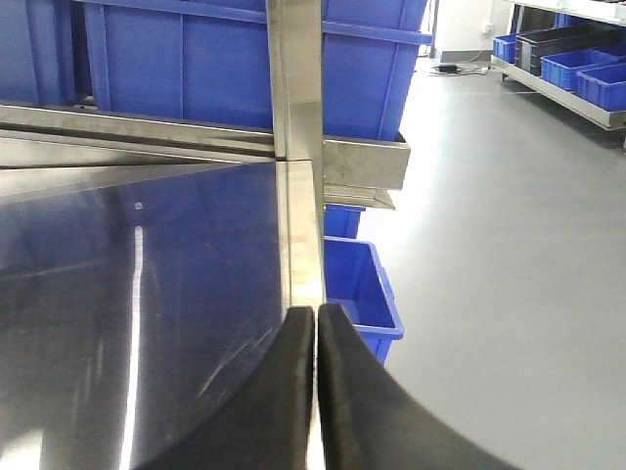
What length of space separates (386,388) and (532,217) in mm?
2267

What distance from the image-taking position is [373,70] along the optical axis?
69.6 centimetres

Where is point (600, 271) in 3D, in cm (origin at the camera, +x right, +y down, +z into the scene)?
(104.1, 18.8, 177.5)

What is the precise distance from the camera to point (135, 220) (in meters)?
0.51

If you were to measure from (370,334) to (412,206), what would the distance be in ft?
4.37

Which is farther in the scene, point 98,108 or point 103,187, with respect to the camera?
point 98,108

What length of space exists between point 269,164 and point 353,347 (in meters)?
0.56

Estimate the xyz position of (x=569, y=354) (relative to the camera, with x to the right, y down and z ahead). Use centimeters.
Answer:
(73.8, 38.8, 140.7)

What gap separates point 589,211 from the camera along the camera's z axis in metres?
2.20

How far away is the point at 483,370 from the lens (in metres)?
1.36

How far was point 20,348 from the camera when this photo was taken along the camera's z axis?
33.6cm

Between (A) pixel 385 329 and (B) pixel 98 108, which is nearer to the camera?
(B) pixel 98 108

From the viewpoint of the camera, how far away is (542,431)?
1.18m

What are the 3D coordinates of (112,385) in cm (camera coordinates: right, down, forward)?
(-12.6, 10.4, 30.7)

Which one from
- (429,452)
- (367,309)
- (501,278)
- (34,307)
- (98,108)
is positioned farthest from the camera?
(501,278)

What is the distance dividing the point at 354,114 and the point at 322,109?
0.385ft

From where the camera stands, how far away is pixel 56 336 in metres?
0.35

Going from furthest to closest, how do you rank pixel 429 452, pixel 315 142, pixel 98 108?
pixel 98 108 > pixel 315 142 > pixel 429 452

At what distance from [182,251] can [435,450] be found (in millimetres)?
414

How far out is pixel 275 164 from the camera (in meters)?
0.64

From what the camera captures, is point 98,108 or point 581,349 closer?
point 98,108

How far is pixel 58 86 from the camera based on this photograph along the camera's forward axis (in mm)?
688

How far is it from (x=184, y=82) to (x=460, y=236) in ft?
5.11
